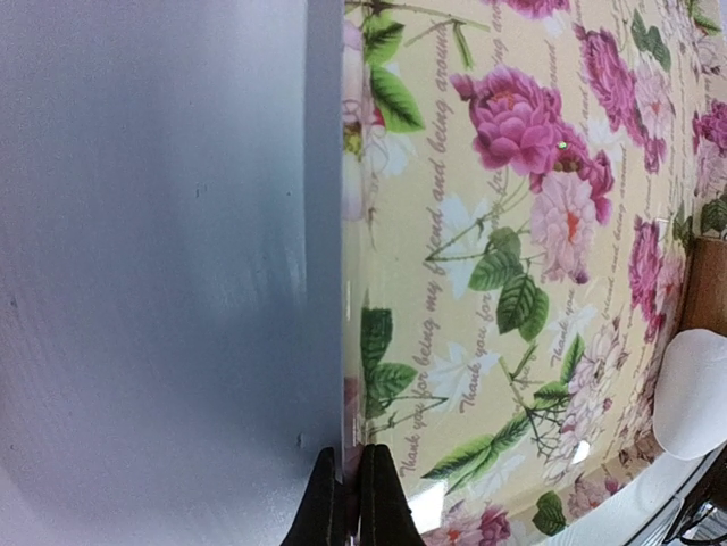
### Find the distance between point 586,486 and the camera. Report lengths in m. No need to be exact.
0.14 m

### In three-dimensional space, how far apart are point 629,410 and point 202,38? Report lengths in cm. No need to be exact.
21 cm

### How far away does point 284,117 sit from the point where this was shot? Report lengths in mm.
75 mm

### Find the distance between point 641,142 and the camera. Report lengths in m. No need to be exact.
0.11 m

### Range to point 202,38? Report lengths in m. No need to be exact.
0.07 m

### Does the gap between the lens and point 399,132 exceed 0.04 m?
yes

